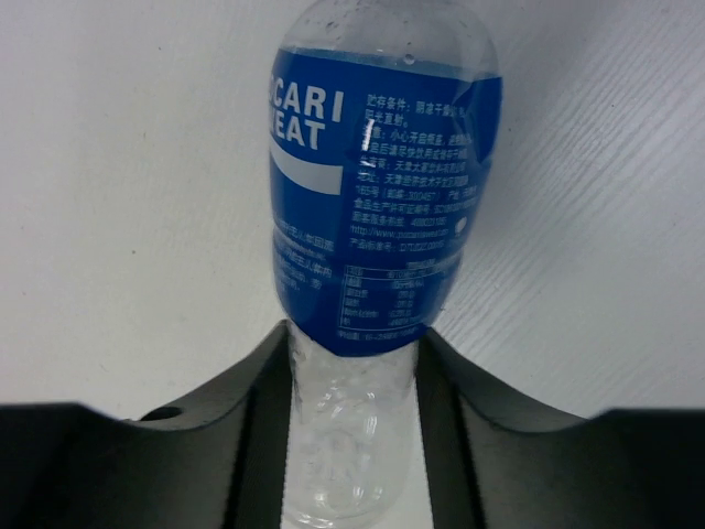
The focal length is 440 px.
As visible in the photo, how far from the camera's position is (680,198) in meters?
0.142

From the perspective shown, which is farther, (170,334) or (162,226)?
(170,334)

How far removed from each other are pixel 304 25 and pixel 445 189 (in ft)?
0.293

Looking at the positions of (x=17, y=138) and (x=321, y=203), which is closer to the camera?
(x=321, y=203)

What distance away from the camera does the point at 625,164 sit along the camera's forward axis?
141 mm

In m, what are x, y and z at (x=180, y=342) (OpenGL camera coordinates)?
(-0.095, -0.037, -0.225)

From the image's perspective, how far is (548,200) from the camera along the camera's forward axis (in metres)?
0.152

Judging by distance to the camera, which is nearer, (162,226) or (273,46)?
(273,46)

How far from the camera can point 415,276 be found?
0.100m

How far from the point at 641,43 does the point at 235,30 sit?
12.9 centimetres

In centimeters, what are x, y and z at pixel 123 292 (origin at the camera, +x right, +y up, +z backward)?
(-12.0, -1.1, -21.8)

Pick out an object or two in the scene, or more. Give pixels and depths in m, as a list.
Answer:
- blue bottle (380, 187): 0.088 m

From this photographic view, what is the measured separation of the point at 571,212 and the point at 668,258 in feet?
0.125

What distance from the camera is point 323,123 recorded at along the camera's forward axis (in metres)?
0.084

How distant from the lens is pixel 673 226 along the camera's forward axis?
5.76 inches

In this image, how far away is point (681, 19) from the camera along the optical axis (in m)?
0.121

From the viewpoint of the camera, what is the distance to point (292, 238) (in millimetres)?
99

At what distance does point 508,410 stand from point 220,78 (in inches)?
5.83
